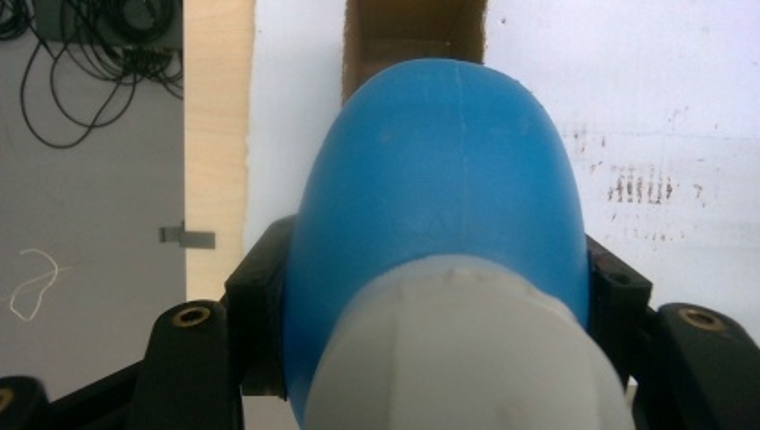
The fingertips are 354 mm off the tabletop.
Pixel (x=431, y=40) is 16 mm above the tabletop.
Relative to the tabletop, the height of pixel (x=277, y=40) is 0 mm.
